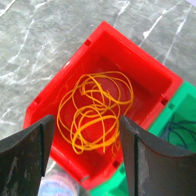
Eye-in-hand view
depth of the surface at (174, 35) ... 12 inches
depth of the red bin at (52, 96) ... 8 inches
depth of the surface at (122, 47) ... 9 inches
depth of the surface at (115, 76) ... 11 inches
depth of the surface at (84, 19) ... 12 inches
